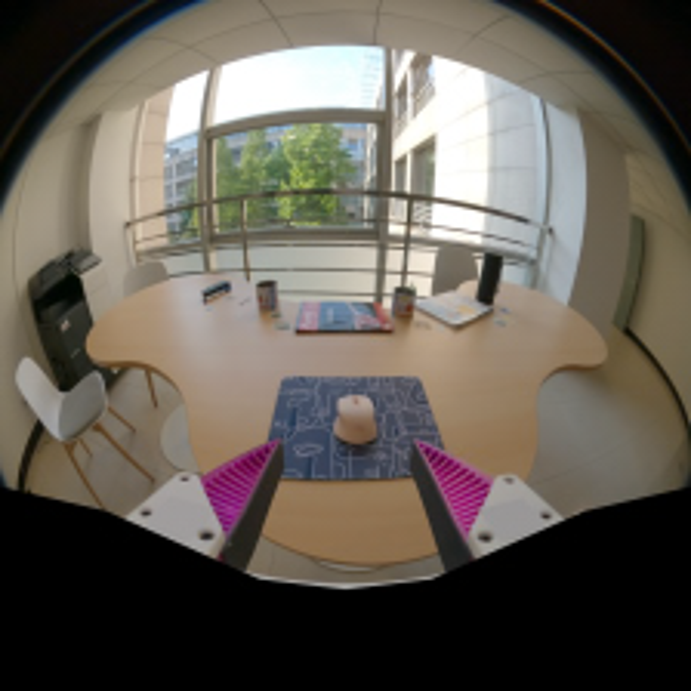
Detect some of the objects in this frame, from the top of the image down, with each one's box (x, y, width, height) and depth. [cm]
white chair: [432, 247, 46, 49], 164.2 cm
black cylinder: [475, 253, 28, 52], 90.8 cm
white chair: [123, 262, 47, 145], 139.1 cm
black stapler: [201, 281, 30, 21], 98.4 cm
red and blue book: [296, 302, 96, 31], 82.3 cm
blue mouse pad: [268, 376, 176, 105], 49.8 cm
white computer mouse: [333, 395, 43, 49], 43.1 cm

